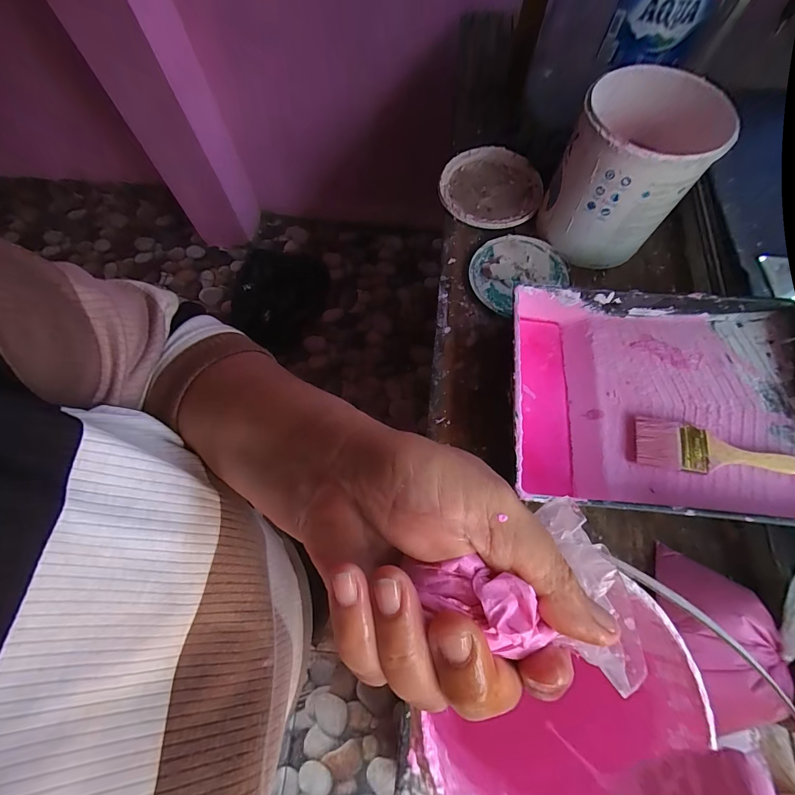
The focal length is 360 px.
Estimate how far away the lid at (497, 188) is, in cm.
62.5
